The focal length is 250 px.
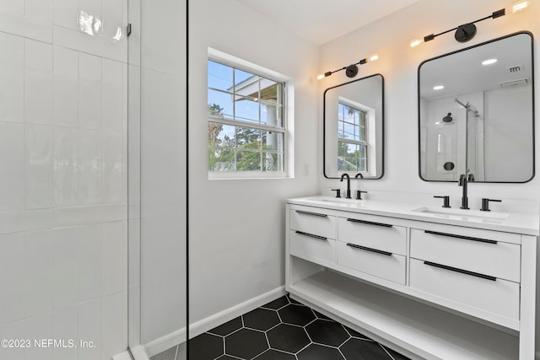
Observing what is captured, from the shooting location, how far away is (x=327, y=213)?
194 cm

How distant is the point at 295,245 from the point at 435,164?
128 centimetres

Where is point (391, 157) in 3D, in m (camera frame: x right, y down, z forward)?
(1.04, -0.20, 2.17)

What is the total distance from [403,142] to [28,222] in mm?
2460

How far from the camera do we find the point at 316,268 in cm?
254

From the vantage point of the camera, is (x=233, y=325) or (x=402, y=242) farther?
(x=233, y=325)

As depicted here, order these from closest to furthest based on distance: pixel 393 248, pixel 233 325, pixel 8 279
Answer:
pixel 8 279, pixel 393 248, pixel 233 325

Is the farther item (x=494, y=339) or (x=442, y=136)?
(x=442, y=136)

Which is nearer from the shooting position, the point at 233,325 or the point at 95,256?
the point at 95,256

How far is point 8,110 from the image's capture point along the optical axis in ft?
3.59

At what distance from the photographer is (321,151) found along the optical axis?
268 centimetres

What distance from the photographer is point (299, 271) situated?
7.64 ft

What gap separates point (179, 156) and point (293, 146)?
5.28ft

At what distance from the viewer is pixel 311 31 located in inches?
94.4

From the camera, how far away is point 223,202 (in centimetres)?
191

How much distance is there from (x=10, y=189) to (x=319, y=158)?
7.61 feet

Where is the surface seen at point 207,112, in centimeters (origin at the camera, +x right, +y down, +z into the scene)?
(-46, -49, 183)

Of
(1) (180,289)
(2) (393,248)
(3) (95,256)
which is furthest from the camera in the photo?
(2) (393,248)

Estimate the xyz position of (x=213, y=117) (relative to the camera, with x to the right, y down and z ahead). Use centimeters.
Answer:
(-44, -49, 196)

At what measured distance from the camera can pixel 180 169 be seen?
950 millimetres

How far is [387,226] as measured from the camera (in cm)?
161

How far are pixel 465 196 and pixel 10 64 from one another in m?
2.60

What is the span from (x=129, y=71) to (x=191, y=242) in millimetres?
1130
